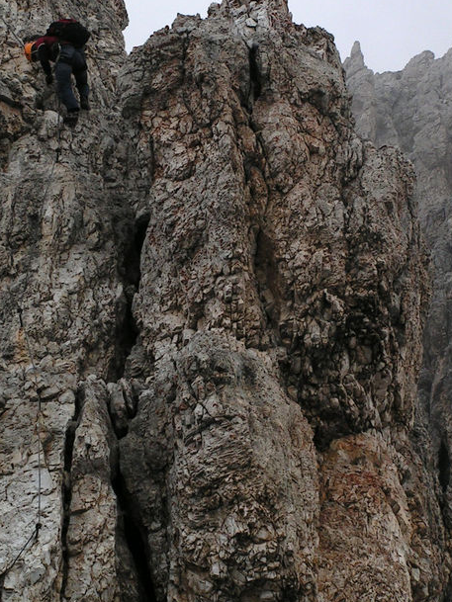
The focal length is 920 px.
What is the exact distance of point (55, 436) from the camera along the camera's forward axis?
1488cm

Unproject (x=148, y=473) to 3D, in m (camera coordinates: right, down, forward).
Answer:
(-1.28, 2.86, 15.18)

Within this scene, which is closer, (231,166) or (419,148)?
(231,166)

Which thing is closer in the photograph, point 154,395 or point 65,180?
point 154,395

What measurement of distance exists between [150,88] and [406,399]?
336 inches

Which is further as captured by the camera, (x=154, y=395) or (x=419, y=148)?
(x=419, y=148)

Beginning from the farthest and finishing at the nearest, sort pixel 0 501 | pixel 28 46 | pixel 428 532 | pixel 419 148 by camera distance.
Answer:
pixel 419 148, pixel 28 46, pixel 428 532, pixel 0 501

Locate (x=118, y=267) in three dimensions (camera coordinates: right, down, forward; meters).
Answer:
(-2.18, -0.68, 18.40)

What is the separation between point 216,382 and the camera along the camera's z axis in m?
15.0

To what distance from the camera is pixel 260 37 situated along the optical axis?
786 inches

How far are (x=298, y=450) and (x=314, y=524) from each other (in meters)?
1.24

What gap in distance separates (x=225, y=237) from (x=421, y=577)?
22.9 feet

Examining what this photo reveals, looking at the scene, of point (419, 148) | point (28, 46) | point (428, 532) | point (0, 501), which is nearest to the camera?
point (0, 501)

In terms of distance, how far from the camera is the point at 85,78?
69.0 ft

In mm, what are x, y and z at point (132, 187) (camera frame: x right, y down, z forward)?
(-2077, -2513, 20136)

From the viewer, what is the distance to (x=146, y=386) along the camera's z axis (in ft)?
53.2

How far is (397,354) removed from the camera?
1746 centimetres

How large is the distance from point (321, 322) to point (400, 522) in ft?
12.1

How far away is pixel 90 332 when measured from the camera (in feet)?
56.0

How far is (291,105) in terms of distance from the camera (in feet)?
62.8

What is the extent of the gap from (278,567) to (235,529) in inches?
32.8

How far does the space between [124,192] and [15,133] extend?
2.83 meters

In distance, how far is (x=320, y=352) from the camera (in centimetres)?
1634
